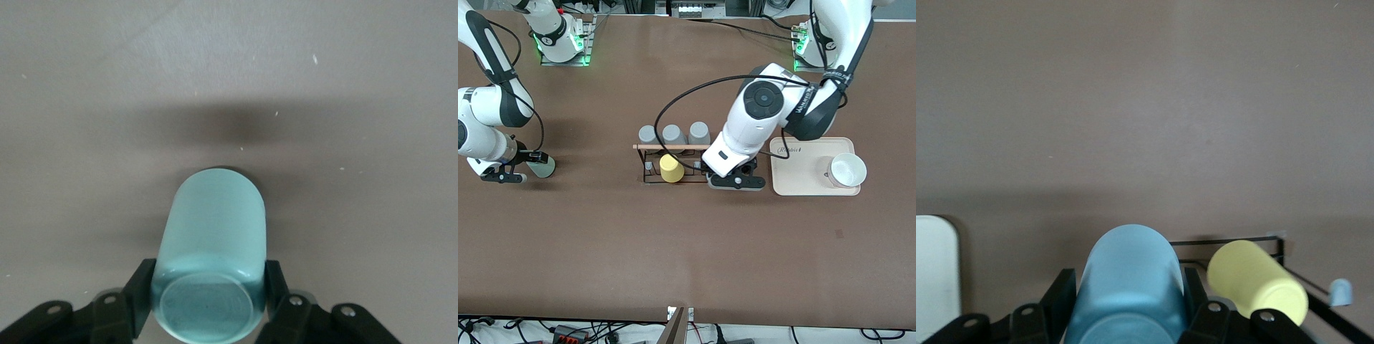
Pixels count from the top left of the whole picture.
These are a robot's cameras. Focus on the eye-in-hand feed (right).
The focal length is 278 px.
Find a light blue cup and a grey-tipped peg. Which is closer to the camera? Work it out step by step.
Light blue cup: at (1131, 283), depth: about 13.1 cm
Grey-tipped peg: at (1339, 291), depth: about 26.4 cm
Depths: 13.1 < 26.4
Closer: light blue cup
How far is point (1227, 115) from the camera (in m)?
0.403
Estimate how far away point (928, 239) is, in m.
0.356
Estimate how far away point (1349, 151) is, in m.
0.432
